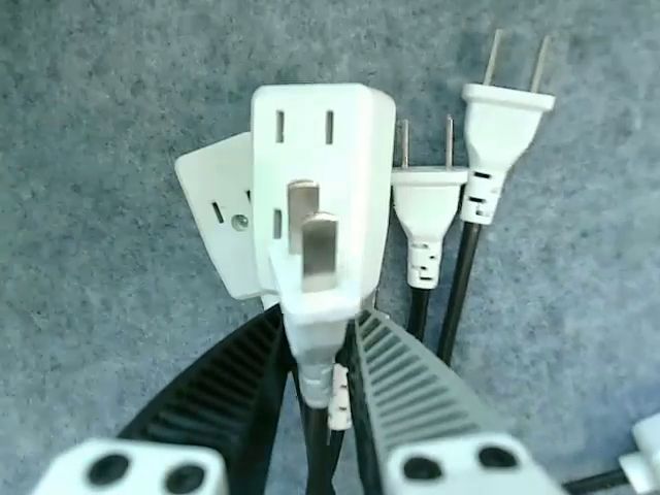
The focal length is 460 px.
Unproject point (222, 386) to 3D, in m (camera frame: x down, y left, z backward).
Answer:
(0.028, 0.022, -0.097)

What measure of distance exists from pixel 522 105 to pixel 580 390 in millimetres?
96

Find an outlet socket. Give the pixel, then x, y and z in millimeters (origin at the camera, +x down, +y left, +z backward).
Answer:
[319, 129], at (-28, 2, -106)

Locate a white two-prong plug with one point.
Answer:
(308, 285)

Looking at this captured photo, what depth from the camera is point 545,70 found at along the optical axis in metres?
0.141

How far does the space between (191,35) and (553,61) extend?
0.113m

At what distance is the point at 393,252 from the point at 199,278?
7.4cm

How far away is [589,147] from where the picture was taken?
0.142 metres

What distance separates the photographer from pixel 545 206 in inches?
5.83

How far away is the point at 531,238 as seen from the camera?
15.1cm

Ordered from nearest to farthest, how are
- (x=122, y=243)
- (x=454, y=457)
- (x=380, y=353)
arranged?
(x=454, y=457) → (x=380, y=353) → (x=122, y=243)

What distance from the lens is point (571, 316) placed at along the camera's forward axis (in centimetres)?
15.2

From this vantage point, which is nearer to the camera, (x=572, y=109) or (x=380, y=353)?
(x=380, y=353)

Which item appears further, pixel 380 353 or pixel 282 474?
pixel 282 474

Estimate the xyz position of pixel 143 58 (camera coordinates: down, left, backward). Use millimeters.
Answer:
(-64, 62, -156)

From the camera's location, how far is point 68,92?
16.3cm

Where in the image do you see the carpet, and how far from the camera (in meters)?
(104,104), 0.162 meters

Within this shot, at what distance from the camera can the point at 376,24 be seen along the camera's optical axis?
141 millimetres

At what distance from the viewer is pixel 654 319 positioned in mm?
147

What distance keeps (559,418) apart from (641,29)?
0.124 m
